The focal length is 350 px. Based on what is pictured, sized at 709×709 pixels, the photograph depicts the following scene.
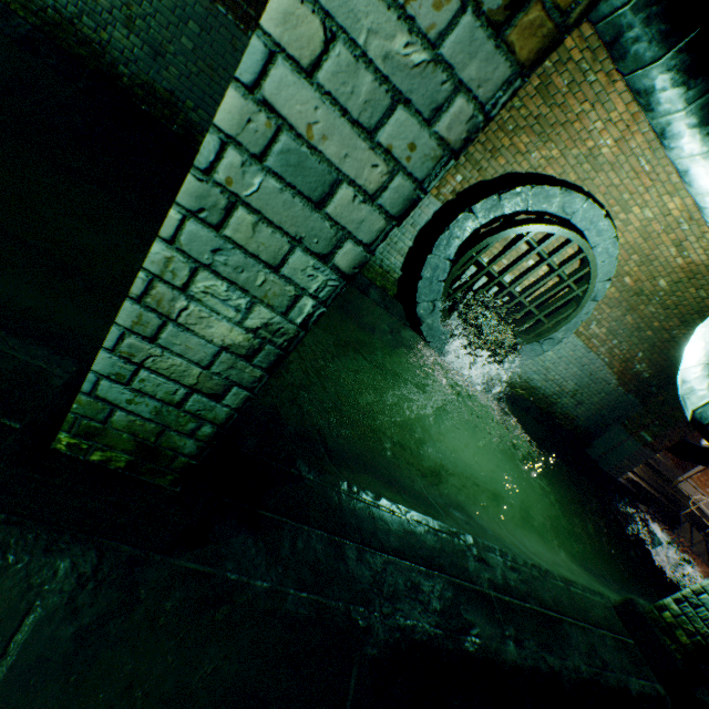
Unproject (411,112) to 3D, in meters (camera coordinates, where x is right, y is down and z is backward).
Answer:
(0.12, -0.50, -0.73)

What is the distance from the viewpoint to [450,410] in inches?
240

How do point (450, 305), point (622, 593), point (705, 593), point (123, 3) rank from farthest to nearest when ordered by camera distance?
point (450, 305), point (622, 593), point (123, 3), point (705, 593)

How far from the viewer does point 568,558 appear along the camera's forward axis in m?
4.52

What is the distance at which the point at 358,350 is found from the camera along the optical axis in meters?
5.25

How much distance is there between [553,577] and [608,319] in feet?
18.8

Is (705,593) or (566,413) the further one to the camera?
(566,413)

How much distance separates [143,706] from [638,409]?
10772 millimetres

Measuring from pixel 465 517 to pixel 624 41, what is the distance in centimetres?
420

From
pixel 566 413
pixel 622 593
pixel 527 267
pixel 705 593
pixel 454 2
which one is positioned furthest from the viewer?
pixel 566 413

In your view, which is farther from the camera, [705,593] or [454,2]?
[705,593]

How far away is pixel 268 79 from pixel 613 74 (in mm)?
5351

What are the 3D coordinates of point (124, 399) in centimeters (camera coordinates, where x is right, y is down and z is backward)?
(-69, 13, -106)

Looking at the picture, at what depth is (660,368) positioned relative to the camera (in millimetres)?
7934

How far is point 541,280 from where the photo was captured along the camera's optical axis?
237 inches

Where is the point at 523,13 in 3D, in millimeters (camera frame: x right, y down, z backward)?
(314, -632, -658)

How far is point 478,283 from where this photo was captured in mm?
6453

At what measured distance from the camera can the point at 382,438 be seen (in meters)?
3.77

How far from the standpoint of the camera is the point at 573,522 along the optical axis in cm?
630

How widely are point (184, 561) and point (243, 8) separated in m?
5.70

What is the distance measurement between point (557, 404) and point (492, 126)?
6.25 m

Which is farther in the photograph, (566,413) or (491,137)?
(566,413)

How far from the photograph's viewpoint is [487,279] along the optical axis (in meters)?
6.19
